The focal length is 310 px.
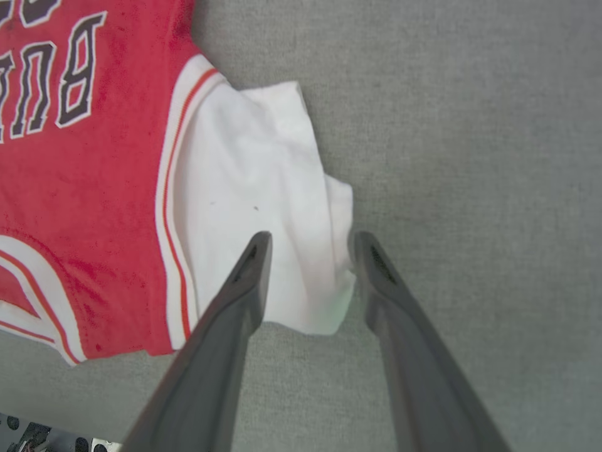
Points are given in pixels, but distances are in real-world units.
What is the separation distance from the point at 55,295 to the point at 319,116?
7.24 inches

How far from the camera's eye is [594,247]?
5.56 inches

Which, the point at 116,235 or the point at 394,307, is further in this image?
the point at 116,235

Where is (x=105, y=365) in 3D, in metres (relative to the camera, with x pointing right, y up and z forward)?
(-0.121, -0.087, 0.189)

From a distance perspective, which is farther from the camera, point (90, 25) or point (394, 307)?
point (90, 25)

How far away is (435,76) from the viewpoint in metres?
0.15

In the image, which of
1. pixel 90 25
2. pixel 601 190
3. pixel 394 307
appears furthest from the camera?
pixel 90 25

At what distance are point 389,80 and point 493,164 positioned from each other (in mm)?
68

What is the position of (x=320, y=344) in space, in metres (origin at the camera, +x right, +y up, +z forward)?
(0.010, -0.064, 0.164)

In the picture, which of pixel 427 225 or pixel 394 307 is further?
pixel 427 225

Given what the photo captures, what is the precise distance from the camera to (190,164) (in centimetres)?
16.4

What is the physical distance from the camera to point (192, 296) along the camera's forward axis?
0.16m

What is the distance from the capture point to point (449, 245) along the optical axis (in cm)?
15.2

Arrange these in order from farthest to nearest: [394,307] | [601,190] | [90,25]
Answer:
[90,25]
[601,190]
[394,307]

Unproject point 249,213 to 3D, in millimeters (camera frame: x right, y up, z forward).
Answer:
(-27, 7, 159)

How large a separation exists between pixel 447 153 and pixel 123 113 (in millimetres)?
179

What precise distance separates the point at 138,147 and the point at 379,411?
194 mm

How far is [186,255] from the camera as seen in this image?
0.539 ft

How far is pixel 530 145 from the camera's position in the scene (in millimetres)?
147

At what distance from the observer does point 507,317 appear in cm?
14.7

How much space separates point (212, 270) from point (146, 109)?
0.10 metres

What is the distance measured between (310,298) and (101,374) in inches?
5.76

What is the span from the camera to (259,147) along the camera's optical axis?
15.8 cm
